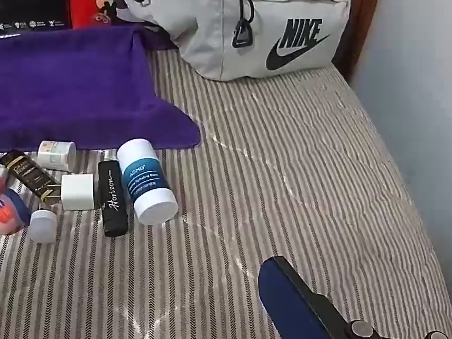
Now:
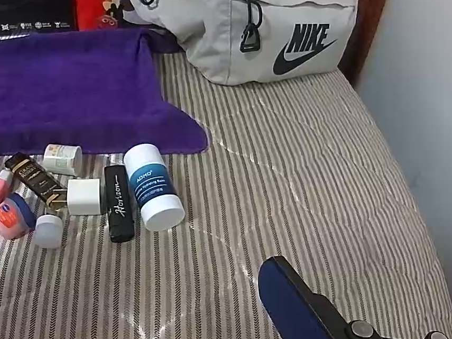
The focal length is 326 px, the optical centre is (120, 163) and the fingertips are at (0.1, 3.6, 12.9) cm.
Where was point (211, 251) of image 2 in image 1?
[205, 244]
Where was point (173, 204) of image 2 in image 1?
[166, 198]
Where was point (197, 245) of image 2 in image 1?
[191, 239]
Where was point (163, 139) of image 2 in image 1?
[156, 135]
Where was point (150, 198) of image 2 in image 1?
[144, 192]
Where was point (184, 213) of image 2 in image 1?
[177, 207]
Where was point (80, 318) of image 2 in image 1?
[75, 312]
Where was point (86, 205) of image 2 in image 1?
[80, 201]
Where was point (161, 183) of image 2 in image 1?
[153, 177]
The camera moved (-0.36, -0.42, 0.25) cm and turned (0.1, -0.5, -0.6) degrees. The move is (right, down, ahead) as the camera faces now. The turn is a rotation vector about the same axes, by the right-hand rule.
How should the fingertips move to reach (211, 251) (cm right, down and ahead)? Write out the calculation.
Match in image 1: (205, 244)
Lens distortion: small
Without the rotation = (205, 244) rotated by (-0.1, 0.5, 0.6) degrees = (207, 246)
Shift in y = 246 − 251 = -5 px, too small to triangulate
Depth ≈ 26.7 cm
Right of the camera ≈ 7.9 cm
Down from the camera ≈ 7.6 cm
From the fingertips = (right, down, depth) − fingertips = (7.9, 7.6, 26.7) − (0.1, 3.6, 12.9) = (7.8, 4.0, 13.8) cm
Between the fingers? no
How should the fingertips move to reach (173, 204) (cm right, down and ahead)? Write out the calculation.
Match in image 1: (166, 198)
Lens distortion: small
Without the rotation = (166, 198) rotated by (-0.1, 0.5, 0.6) degrees = (169, 199)
Shift in y = 199 − 204 = -5 px, too small to triangulate
Depth ≈ 25.9 cm
Right of the camera = (x − centre x) × depth / focal length = (173 − 120) × 25.9 / 326 = 4.2 cm
Down from the camera = (y − centre y) × depth / focal length = (204 − 163) × 25.9 / 326 = 3.3 cm
From the fingertips = (right, down, depth) − fingertips = (4.2, 3.3, 25.9) − (0.1, 3.6, 12.9) = (4.1, -0.3, 13.0) cm
Between the fingers? no
